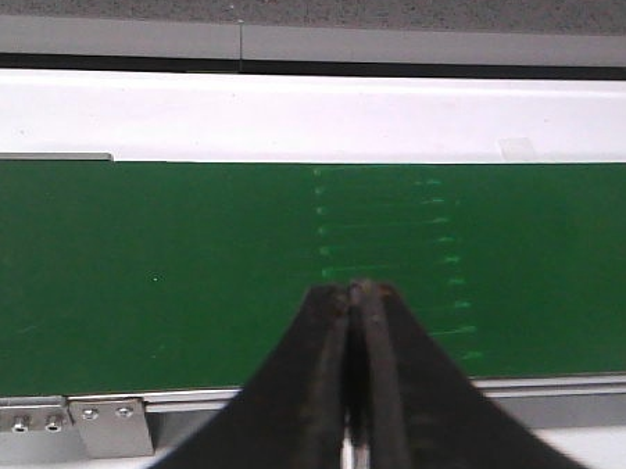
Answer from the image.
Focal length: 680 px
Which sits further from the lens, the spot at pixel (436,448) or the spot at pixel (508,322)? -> Seen from the camera, of the spot at pixel (508,322) and the spot at pixel (436,448) the further one is the spot at pixel (508,322).
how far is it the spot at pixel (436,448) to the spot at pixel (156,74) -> The segment joining the spot at pixel (436,448) and the spot at pixel (156,74) has a length of 54.5 centimetres.
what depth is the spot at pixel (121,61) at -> The distance from the camera to the spot at pixel (121,61) comes out to 57.2 centimetres.
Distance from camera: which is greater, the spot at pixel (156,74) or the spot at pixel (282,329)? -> In terms of distance to the camera, between the spot at pixel (156,74) and the spot at pixel (282,329) the larger belongs to the spot at pixel (156,74).
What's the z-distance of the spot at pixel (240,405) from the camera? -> The picture puts the spot at pixel (240,405) at a depth of 7.6 centimetres.
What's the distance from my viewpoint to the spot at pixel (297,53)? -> The camera is separated from the spot at pixel (297,53) by 57.2 centimetres.
